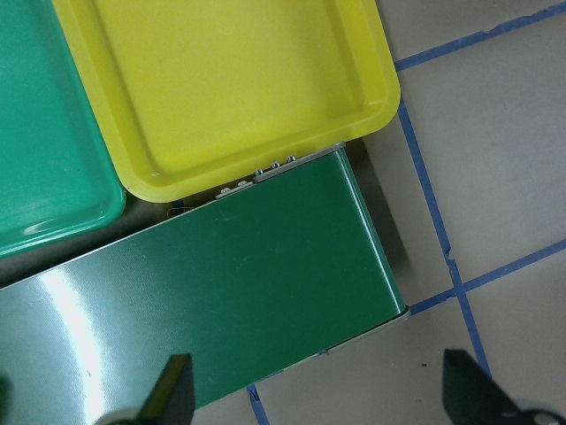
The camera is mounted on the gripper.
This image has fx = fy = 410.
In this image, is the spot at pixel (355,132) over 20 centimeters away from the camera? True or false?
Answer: true
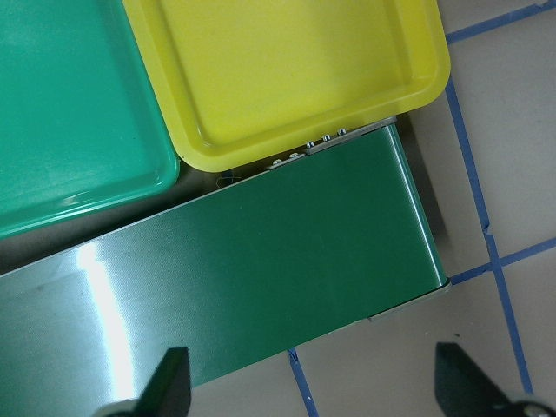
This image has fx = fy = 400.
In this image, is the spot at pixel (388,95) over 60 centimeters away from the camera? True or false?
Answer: false
